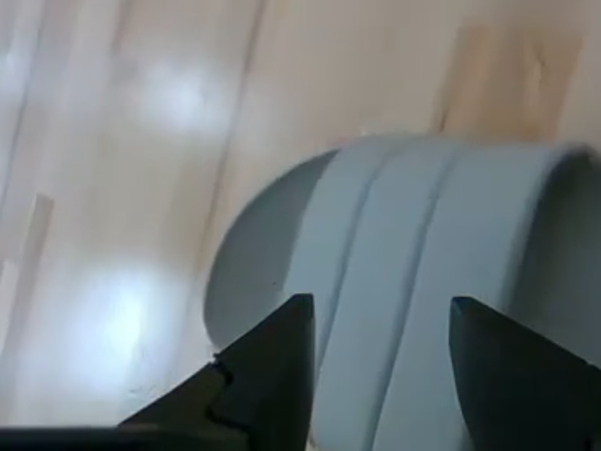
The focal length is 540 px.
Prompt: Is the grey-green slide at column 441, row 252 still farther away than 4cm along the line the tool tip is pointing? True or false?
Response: False

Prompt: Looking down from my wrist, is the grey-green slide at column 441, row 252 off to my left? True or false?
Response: False

